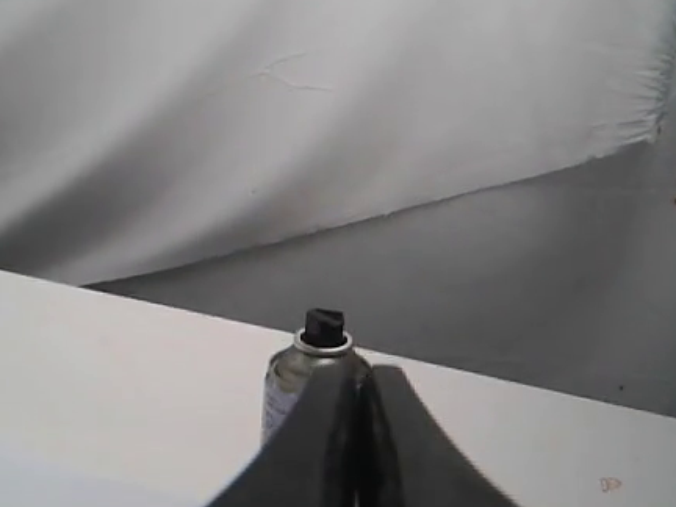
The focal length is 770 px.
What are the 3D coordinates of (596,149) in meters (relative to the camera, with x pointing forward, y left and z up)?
(0.882, -0.296, 0.119)

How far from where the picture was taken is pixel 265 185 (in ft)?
3.367

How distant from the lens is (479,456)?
59.3 cm

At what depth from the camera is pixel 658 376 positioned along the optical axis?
0.972m

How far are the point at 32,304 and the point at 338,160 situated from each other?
0.410m

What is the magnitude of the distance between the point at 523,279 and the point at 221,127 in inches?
17.45

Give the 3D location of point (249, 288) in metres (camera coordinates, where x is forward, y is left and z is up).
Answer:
(1.094, 0.125, -0.050)

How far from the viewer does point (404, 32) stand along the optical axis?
0.925 m

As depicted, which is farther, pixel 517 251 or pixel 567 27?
pixel 517 251

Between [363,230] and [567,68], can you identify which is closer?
[567,68]

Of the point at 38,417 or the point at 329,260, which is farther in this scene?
the point at 329,260

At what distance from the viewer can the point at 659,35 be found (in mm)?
825

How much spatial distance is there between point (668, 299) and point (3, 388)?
0.743 m

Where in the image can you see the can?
(301, 374)

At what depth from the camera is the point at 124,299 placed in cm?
82.6

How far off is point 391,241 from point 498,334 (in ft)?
0.609

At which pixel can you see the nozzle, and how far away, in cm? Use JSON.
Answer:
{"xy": [323, 324], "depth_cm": 41.2}

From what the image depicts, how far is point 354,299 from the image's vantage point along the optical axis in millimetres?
1056

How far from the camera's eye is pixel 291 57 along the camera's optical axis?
0.976 m
